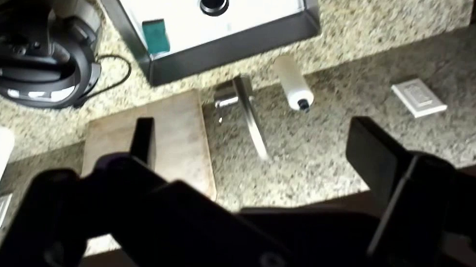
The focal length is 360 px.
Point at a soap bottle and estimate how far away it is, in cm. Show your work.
Position in the image: (294, 84)
Endpoints: (282, 88), (304, 77)
Span in the image = √((304 - 282)² + (88 - 77)²) = 25 px
Physical span ≈ 6.7 cm
Depth = focal length × physical span / span in the image = 360 × 6.7 / 25 = 96.5 cm
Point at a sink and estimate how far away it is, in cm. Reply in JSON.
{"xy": [229, 38], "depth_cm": 116.1}
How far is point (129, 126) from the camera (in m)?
1.10
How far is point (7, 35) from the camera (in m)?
0.67
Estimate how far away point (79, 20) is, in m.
0.74
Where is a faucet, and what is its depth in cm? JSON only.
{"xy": [250, 120], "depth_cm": 75.8}
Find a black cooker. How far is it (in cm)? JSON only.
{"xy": [37, 53], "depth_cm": 68.8}
